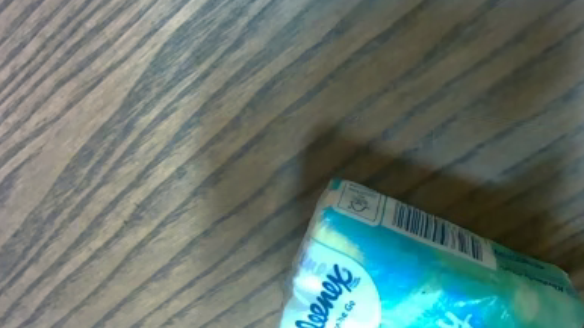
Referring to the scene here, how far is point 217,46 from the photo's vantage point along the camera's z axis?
14.1 cm

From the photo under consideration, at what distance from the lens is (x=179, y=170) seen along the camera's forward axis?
15.8 centimetres

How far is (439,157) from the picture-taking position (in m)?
0.136

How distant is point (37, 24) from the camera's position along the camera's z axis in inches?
6.03

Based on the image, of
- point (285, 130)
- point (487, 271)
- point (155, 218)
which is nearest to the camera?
point (487, 271)

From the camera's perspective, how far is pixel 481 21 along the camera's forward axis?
122 mm

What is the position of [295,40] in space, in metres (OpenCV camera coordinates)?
(0.001, -0.033, 0.135)

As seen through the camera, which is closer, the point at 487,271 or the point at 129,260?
the point at 487,271

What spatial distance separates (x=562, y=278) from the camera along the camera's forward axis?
0.417 ft

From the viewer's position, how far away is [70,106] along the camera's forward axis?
16.0 cm

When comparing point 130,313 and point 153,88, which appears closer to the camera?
point 153,88

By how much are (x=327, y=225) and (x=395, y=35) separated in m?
0.053

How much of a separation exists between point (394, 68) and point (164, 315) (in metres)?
0.119

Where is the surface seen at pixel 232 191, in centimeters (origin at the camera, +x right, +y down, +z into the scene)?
(-1.8, 0.9, 15.5)

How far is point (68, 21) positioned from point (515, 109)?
0.128 meters

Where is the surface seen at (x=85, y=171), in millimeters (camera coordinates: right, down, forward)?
(-66, 3, 166)

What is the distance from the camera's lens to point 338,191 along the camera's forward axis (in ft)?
0.440

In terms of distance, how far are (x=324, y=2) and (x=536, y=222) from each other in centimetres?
8.6

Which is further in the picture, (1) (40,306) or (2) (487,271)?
(1) (40,306)

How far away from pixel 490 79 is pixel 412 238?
1.83 inches

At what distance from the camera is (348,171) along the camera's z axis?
14.4 centimetres

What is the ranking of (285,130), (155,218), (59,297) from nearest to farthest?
(285,130) < (155,218) < (59,297)

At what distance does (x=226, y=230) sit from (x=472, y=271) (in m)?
0.079
